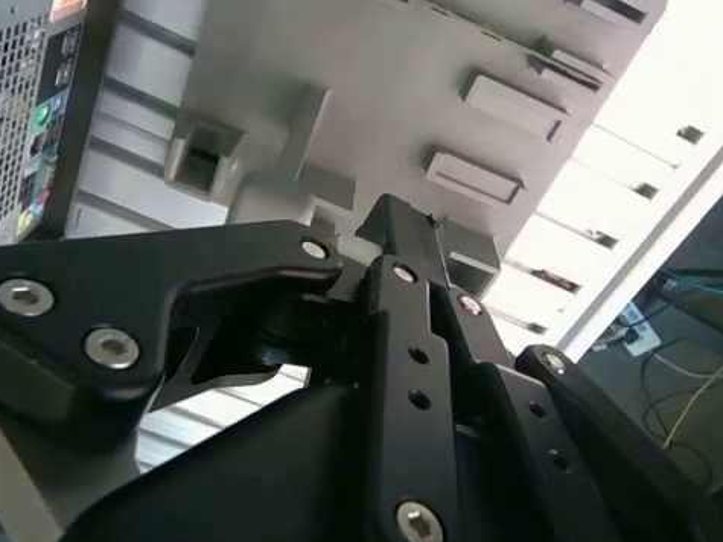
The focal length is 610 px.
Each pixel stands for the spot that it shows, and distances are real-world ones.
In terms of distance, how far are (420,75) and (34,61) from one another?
0.622 feet

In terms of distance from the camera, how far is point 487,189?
1.150 feet

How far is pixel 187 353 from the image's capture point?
10.1cm

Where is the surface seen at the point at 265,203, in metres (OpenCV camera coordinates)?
(-0.035, -0.025, 0.218)

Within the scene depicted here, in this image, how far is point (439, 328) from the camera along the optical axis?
12.5 centimetres

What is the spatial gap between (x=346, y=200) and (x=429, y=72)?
0.08 m

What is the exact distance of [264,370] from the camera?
0.12 m

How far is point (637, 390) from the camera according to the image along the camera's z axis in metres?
1.50

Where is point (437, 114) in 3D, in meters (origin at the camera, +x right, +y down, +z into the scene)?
(0.042, -0.087, 0.335)

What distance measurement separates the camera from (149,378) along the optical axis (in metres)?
0.07

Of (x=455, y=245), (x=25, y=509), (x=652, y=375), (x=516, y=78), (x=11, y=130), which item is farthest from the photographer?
(x=652, y=375)

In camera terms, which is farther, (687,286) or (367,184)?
(687,286)

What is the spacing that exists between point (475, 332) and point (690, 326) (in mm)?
1439

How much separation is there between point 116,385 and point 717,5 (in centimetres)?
35.4

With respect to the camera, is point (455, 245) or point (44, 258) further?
point (455, 245)

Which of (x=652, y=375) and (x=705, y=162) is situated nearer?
(x=705, y=162)

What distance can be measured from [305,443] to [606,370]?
152.9cm

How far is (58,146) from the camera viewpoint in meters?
0.34

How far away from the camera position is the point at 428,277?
136 millimetres

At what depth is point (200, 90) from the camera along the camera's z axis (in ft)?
1.10

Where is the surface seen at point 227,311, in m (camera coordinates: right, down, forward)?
(-0.023, 0.007, 0.104)

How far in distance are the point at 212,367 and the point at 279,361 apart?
0.042ft

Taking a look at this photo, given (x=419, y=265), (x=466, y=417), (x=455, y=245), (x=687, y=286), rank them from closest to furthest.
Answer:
(x=466, y=417), (x=419, y=265), (x=455, y=245), (x=687, y=286)
